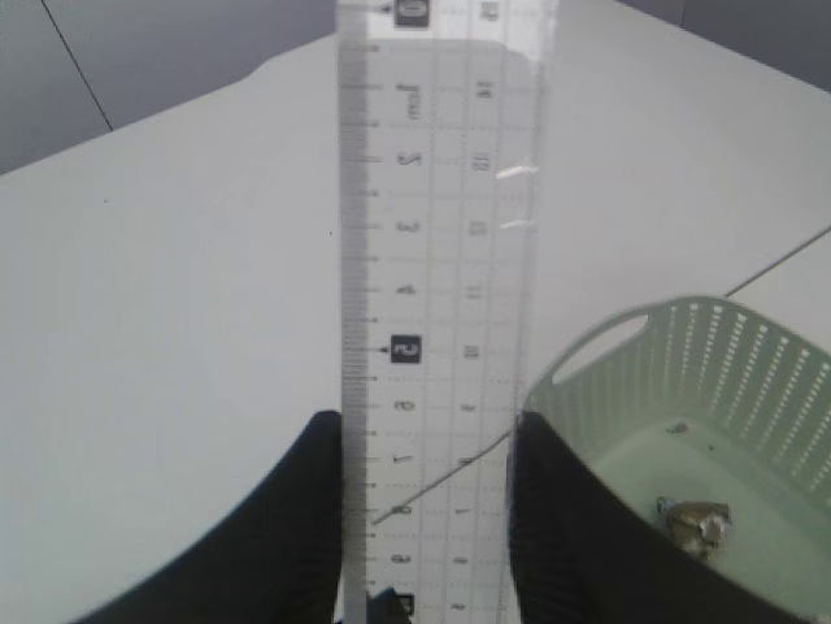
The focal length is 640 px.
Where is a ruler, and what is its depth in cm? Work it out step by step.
Pixel: (443, 74)
Endpoints: (342, 311), (525, 311)
Size in pixels = 525 − 342 = 183 px
True size ≈ 3.1 cm
Depth = focal length × true size / size in pixels = 640 × 3.1 / 183 = 10.8 cm
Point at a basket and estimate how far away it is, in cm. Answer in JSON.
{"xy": [708, 408], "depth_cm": 39.0}
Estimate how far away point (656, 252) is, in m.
0.509
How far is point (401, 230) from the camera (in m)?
0.105
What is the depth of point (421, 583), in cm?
12.1
